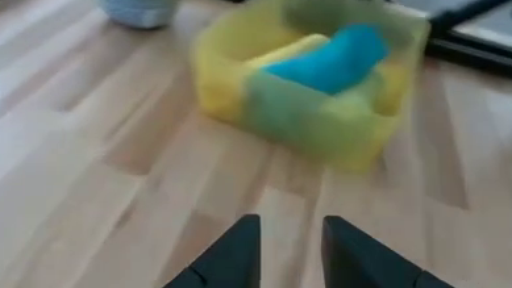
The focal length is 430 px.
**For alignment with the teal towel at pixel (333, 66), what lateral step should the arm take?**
right by 5.3 centimetres

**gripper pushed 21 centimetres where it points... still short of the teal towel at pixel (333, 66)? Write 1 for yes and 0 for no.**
1

